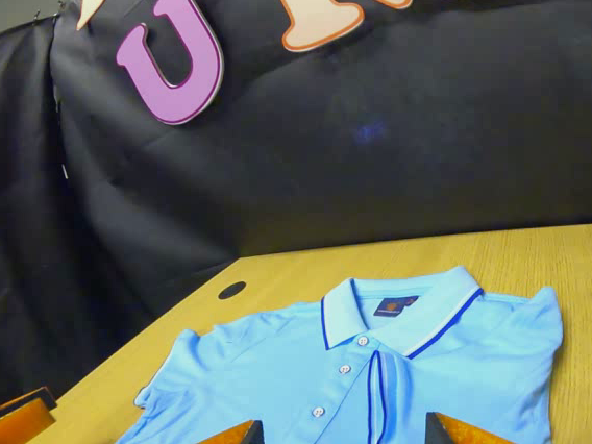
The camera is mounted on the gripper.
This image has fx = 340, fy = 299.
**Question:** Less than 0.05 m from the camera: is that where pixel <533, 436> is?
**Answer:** no

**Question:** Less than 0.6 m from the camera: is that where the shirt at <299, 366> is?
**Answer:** yes

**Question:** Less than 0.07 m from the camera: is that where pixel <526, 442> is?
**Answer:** no

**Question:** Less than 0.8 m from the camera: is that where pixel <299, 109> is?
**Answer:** yes

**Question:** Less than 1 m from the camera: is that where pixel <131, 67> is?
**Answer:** yes

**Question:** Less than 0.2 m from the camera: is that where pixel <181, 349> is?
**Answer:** no

